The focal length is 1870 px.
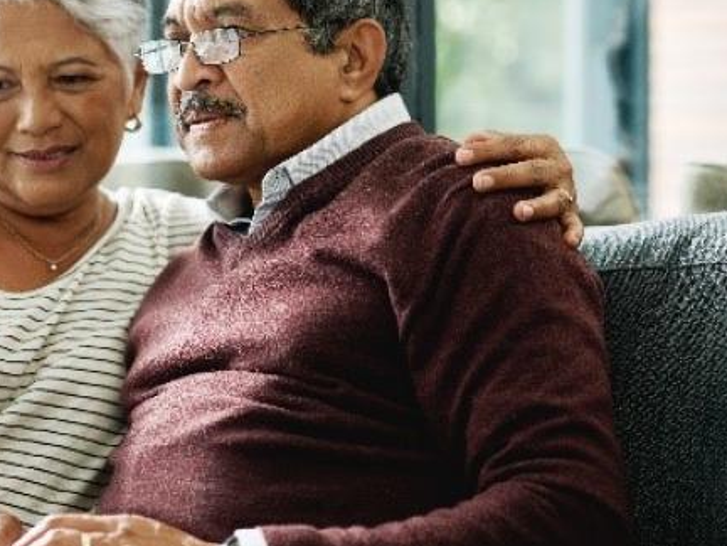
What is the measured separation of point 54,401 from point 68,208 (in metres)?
0.25

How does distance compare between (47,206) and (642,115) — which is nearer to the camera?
(47,206)

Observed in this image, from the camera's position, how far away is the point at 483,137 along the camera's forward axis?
167 centimetres

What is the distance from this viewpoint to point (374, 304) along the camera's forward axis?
1.62 metres

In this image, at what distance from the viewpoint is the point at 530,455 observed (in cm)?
147

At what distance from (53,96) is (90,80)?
46 mm

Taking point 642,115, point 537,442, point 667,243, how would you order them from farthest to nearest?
point 642,115 → point 667,243 → point 537,442

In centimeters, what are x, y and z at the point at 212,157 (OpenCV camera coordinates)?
(-15, -11, 180)

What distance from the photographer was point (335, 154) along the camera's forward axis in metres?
1.75

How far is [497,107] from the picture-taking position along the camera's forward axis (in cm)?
523

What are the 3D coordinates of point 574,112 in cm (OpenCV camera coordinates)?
(57, -43, 508)

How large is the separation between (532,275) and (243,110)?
0.38 meters

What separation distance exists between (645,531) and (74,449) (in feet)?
1.92

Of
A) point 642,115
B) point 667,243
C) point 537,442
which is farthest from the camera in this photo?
point 642,115

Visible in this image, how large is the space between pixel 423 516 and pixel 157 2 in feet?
10.4

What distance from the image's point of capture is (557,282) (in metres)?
1.55

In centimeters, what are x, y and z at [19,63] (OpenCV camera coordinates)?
(-36, -22, 195)

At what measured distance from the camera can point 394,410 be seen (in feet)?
5.28

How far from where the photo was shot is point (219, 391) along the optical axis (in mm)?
1690

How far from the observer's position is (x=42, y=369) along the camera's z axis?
190cm

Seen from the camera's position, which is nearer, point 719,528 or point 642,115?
point 719,528

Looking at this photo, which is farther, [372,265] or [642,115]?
[642,115]

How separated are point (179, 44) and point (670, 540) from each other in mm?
666
